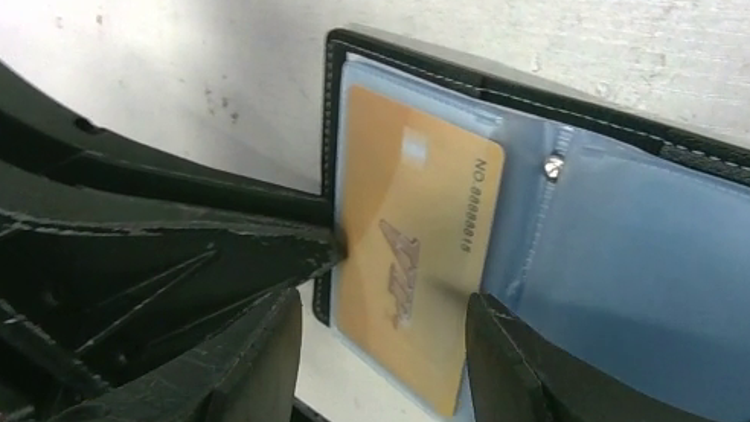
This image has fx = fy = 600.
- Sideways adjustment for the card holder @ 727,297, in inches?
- Right: 2.6 in
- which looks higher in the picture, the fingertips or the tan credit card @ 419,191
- The tan credit card @ 419,191
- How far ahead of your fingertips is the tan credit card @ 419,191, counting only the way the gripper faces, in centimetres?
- 2.6 cm
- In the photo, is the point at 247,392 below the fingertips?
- Yes
